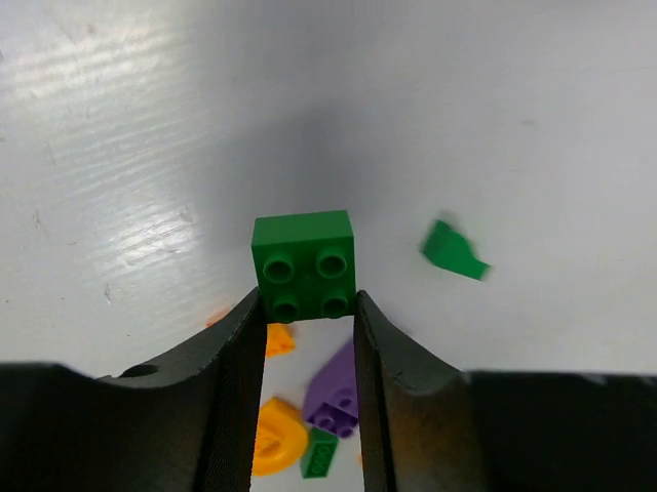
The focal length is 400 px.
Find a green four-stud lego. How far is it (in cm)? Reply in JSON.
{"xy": [303, 263], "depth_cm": 12.6}
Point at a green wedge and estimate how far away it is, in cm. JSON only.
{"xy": [455, 253], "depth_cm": 19.2}
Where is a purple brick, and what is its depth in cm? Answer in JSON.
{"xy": [338, 396], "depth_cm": 20.7}
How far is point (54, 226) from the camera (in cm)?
15.9
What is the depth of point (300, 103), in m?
0.161
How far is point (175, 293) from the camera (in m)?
0.183
